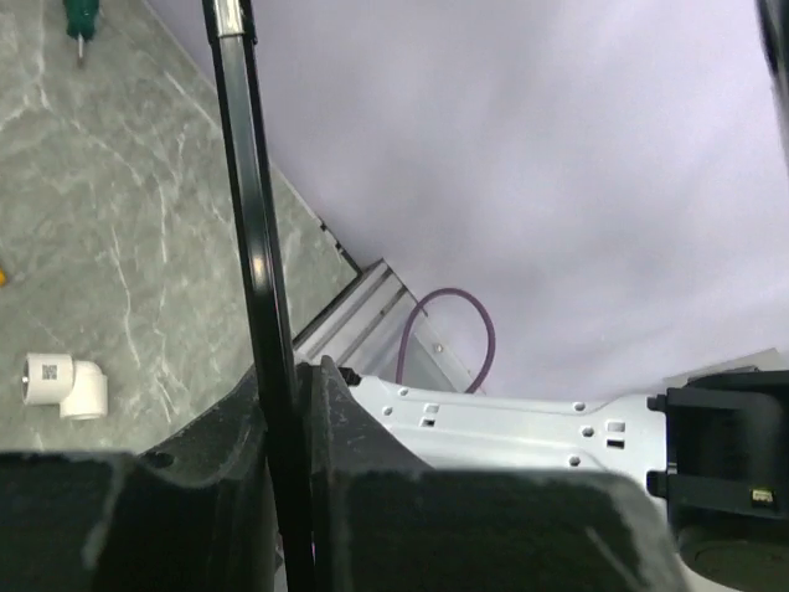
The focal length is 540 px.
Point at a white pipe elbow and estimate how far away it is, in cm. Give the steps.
Location: (66, 384)
Opposite edges: (65, 354), (65, 418)
Apparent size = 418 - 354 = 64 px
Real size ≈ 4.8 cm
Depth = focal length · real size / apparent size = 540 · 4.8 / 64 = 40.5 cm
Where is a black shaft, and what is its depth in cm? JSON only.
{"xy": [230, 24], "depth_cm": 8.5}
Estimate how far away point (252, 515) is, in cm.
8.9
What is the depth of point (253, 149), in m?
0.089
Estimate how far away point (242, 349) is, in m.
0.522
